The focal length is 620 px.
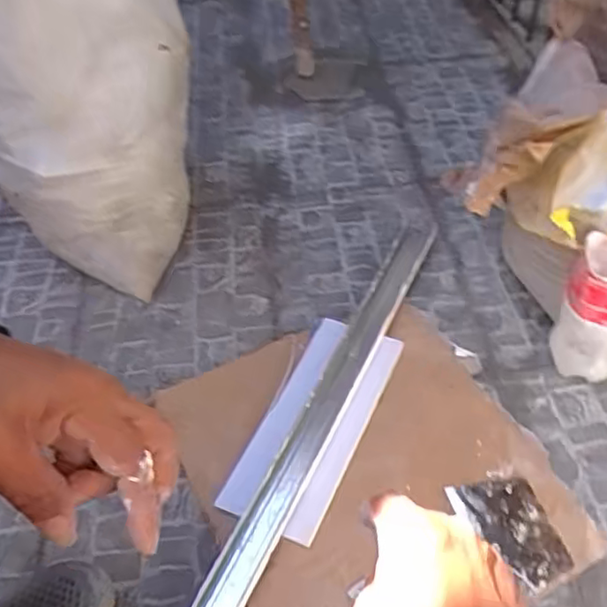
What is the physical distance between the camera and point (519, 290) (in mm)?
987

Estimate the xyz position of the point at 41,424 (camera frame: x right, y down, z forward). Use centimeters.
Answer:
(-12.1, 5.6, 29.2)

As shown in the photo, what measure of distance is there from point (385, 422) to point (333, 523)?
0.164m

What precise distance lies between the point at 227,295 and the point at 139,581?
18.71 inches

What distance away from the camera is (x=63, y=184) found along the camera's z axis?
0.931 meters

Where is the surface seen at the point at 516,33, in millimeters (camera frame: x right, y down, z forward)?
(518, -652, 1526)

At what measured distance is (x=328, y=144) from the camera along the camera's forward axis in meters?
1.355

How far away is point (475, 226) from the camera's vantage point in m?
1.110

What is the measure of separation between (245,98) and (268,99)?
8.1cm

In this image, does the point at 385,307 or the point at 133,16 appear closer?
the point at 133,16

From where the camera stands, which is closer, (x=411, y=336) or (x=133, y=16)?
(x=133, y=16)

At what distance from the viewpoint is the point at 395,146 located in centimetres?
131.3

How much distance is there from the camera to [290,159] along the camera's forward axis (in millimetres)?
1316

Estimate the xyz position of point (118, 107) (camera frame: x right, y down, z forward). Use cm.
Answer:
(-24.8, -26.3, 87.8)

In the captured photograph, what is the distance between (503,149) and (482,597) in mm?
582

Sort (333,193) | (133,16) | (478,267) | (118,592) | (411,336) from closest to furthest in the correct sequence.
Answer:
(118,592), (133,16), (411,336), (478,267), (333,193)

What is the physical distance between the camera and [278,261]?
1107mm

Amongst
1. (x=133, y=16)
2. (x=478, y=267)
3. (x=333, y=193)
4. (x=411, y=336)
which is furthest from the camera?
(x=333, y=193)

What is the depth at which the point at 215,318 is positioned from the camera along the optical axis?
101.3 cm

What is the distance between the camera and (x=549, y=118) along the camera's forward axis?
2.177 feet

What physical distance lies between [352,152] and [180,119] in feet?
1.368

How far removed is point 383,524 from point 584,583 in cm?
48.8

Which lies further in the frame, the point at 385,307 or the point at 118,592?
the point at 385,307
